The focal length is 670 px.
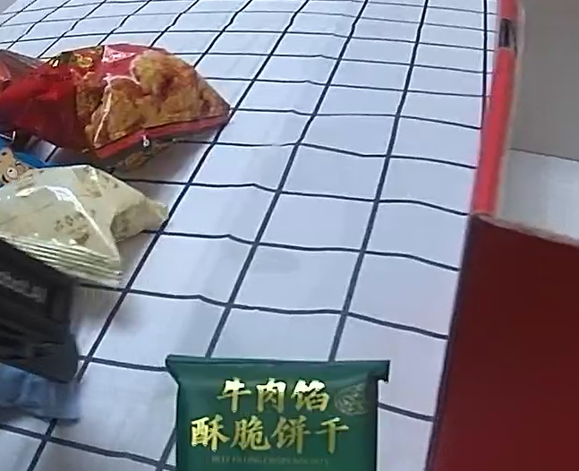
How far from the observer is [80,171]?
279mm

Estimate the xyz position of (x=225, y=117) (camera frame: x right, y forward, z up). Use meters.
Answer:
(-0.036, 0.379, 0.068)

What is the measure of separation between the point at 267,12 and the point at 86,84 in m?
0.245

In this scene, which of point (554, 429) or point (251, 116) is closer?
point (554, 429)

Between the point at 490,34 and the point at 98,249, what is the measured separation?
1.142 feet

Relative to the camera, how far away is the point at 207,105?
361 millimetres

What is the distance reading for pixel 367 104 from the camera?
15.32 inches

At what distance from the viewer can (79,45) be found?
1.670 ft

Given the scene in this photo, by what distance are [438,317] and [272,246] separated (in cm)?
8.2

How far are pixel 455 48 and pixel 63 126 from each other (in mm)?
270

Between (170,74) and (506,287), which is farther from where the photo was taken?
(170,74)

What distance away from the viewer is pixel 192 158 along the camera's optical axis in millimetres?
357

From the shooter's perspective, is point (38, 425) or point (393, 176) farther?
point (393, 176)

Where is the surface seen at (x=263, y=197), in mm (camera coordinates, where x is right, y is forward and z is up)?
(-13, 325, 19)

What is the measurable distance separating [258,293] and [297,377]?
14.0 cm

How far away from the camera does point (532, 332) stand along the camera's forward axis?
0.470ft

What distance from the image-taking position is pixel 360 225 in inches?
11.95

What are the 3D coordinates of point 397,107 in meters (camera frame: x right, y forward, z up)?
(0.063, 0.386, 0.076)

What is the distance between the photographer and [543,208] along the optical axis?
0.999 feet

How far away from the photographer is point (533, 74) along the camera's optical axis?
0.312 m

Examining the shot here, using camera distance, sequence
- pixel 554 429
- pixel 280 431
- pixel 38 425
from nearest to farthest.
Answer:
pixel 280 431, pixel 554 429, pixel 38 425

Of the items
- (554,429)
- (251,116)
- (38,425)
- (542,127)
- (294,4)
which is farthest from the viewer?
(294,4)

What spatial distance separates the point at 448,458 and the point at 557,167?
0.643 feet
